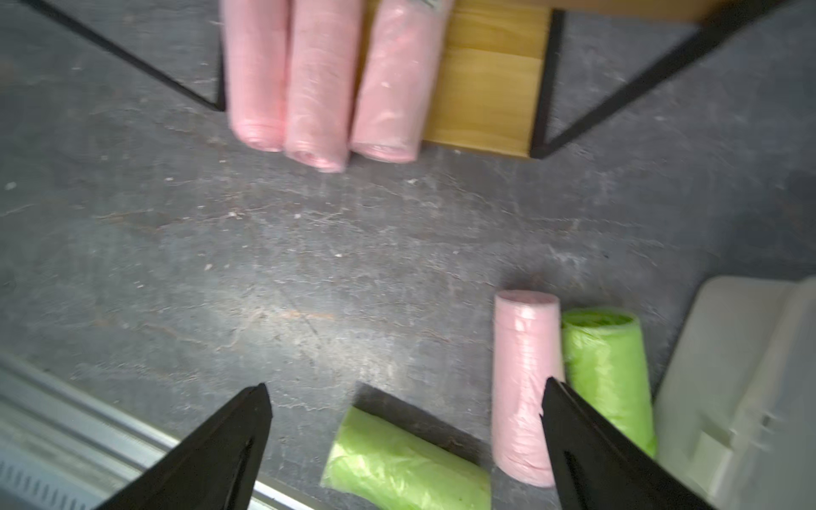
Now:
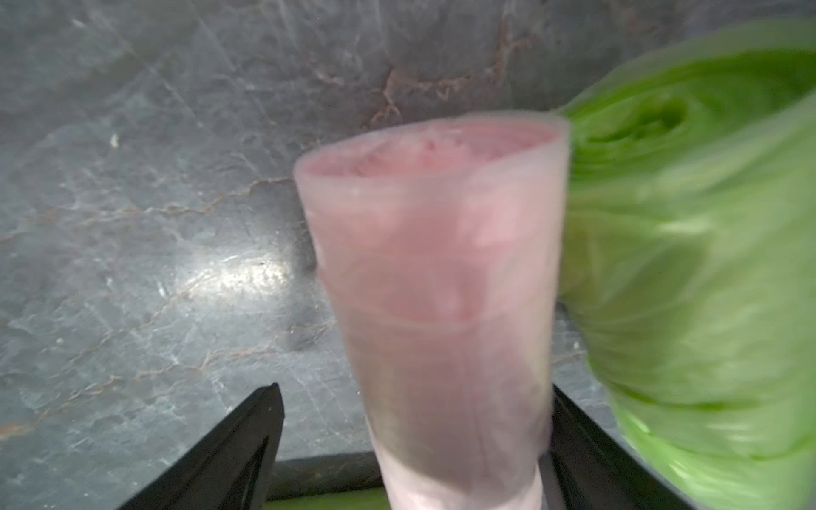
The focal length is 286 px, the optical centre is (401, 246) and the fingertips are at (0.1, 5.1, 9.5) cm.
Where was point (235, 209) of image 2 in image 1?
[473, 286]
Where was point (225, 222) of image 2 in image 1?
[467, 288]
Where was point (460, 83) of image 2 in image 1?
[555, 287]
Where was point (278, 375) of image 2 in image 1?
[440, 353]
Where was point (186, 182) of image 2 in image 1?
[465, 271]
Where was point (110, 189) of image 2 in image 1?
[443, 262]
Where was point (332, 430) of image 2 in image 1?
[441, 398]
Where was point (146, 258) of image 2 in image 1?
[435, 284]
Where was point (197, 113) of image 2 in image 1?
[481, 257]
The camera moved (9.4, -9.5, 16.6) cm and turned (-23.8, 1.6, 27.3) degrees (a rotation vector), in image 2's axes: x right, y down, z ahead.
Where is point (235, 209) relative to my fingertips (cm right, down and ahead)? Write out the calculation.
Match in image 1: (473, 286)
Lens distortion: small
With the camera's turn undone = (473, 286) rotated by (23.8, -1.6, -27.3) degrees = (450, 131)
Parallax in x = 450 - 235 = 215 px
Pixels from centre = 450 - 401 = 49 px
Depth = (focal length * move right - pixels from centre * move ahead) / parallax = (286 * 9.4 - 49 * 16.6) / 215 = (2688.4 - 813.4) / 215 = 1875 / 215 = 8.7 cm
Right of the camera = (x - centre x) * depth / focal length = (235 - 401) * 8.7 / 286 = -5.0 cm
Down from the camera = (y - centre y) * depth / focal length = (209 - 246) * 8.7 / 286 = -1.1 cm
Offset = (right, down, depth) - fingertips = (-5.0, -1.1, 8.7) - (0.1, 5.1, 9.5) = (-5.1, -6.2, -0.8) cm
Would closing now pinch that exact spot? no
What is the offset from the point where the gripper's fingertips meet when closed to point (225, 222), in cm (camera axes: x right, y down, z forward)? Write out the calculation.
Match in image 1: (467, 288)
Lens distortion: small
With the camera's turn undone = (467, 288) rotated by (23.8, -1.6, -27.3) degrees = (445, 136)
Parallax in x = 445 - 225 = 220 px
Pixels from centre = 445 - 401 = 44 px
Depth = (focal length * move right - pixels from centre * move ahead) / parallax = (286 * 9.4 - 44 * 16.6) / 220 = (2688.4 - 730.4) / 220 = 1958 / 220 = 8.9 cm
Right of the camera = (x - centre x) * depth / focal length = (225 - 401) * 8.9 / 286 = -5.5 cm
Down from the camera = (y - centre y) * depth / focal length = (222 - 246) * 8.9 / 286 = -0.7 cm
Offset = (right, down, depth) - fingertips = (-5.5, -0.7, 8.9) - (0.1, 5.1, 9.5) = (-5.6, -5.8, -0.6) cm
Would closing now pinch that exact spot? no
